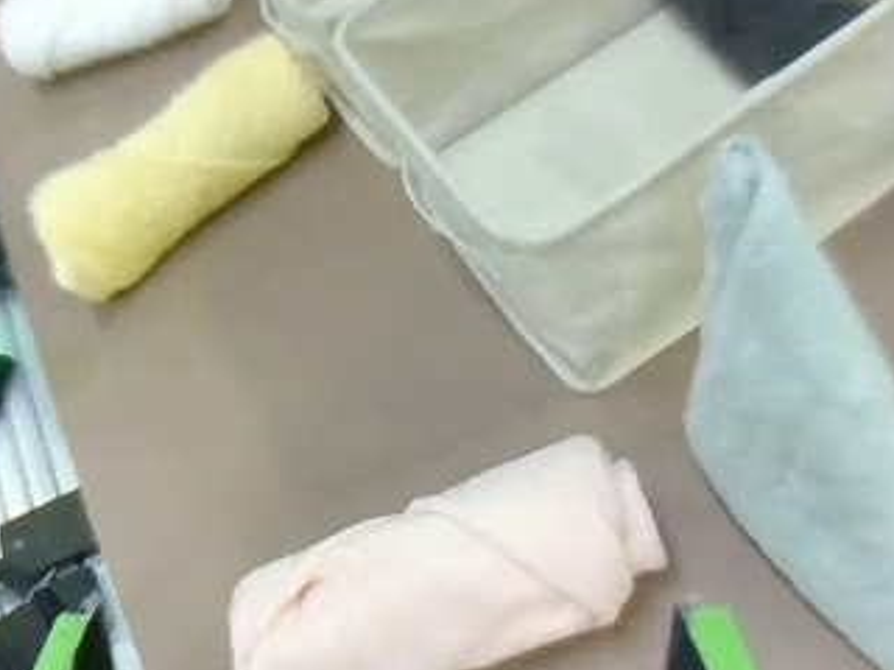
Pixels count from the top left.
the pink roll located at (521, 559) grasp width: 8 cm
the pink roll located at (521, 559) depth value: 44 cm
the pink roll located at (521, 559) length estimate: 21 cm
